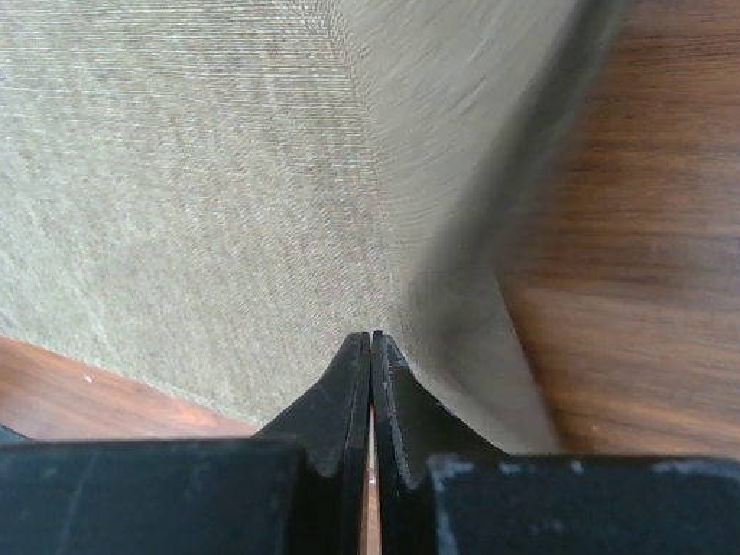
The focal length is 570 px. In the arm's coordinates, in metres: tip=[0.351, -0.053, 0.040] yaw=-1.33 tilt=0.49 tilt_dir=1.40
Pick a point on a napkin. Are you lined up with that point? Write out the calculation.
Napkin: at (120, 138)
Where the gripper would land: (416, 278)
Gap right in the picture ≈ -0.112 m
Gap up in the picture ≈ 0.022 m
Picture right, in the arm's axes = (cos(yaw), sin(yaw)) = (cos(-1.33), sin(-1.33)) = (0.238, -0.971)
Picture up, in the arm's axes = (-sin(yaw), cos(yaw)) = (0.971, 0.238)
Move = gap right · picture right + gap up · picture up = -0.112 · (0.238, -0.971) + 0.022 · (0.971, 0.238) = (-0.005, 0.114) m
New position = tip + move = (0.351, -0.053) + (-0.005, 0.114) = (0.346, 0.061) m
Distance to move = √((-0.005)² + 0.114²) = 0.114 m
Lined up (within 0.02 m)? 0.114 ≥ 0.02, so no
